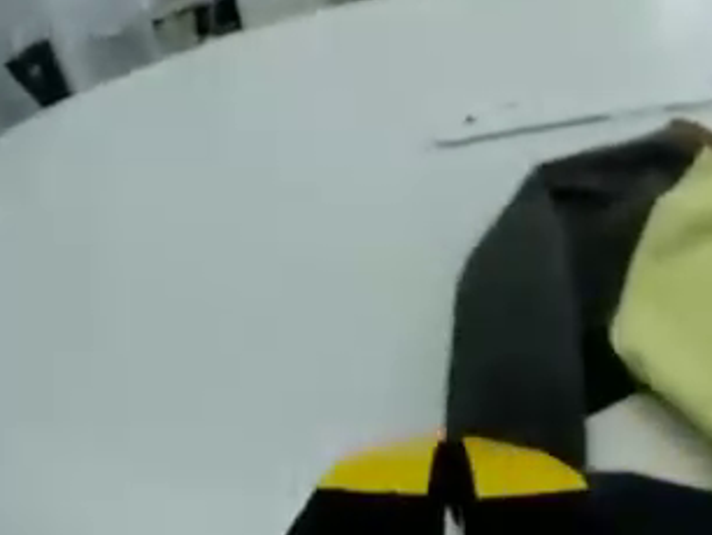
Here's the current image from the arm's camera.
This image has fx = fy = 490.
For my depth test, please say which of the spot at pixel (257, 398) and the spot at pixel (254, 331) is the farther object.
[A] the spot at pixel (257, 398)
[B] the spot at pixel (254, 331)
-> [B] the spot at pixel (254, 331)
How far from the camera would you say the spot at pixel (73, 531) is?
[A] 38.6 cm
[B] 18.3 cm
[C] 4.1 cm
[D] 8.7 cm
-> [B] 18.3 cm
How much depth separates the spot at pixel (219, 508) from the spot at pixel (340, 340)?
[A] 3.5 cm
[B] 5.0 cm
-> [B] 5.0 cm
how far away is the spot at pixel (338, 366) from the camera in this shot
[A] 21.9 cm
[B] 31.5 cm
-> [A] 21.9 cm
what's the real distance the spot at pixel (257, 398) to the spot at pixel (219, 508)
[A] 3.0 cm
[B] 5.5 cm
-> [B] 5.5 cm
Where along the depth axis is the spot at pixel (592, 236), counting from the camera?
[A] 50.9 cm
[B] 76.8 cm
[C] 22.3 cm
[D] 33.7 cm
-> [C] 22.3 cm
